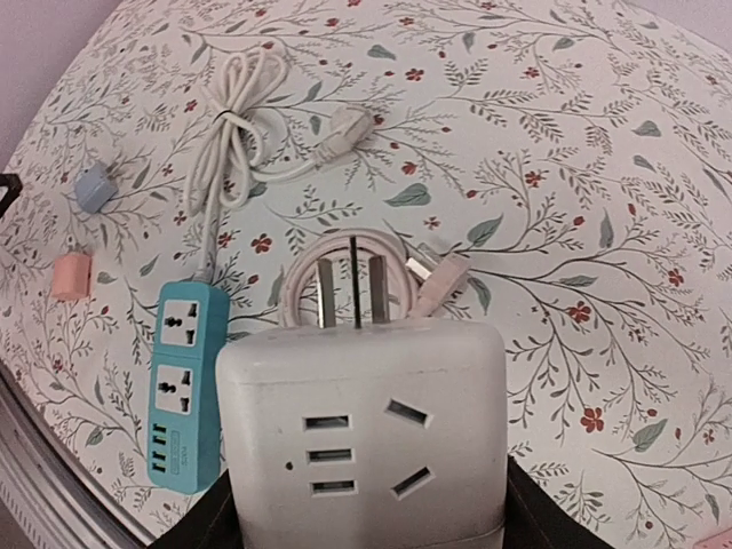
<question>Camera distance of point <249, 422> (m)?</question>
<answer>Looks like 0.063 m.</answer>
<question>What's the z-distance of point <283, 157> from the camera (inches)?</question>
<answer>Estimated at 12.6 in.</answer>
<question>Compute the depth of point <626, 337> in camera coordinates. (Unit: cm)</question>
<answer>It's roughly 23.2 cm from the lens.</answer>
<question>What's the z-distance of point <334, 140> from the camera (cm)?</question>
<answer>The depth is 28.2 cm.</answer>
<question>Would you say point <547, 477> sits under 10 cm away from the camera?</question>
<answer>No</answer>
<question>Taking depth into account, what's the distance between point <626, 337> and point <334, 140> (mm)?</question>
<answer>Looks like 259 mm.</answer>
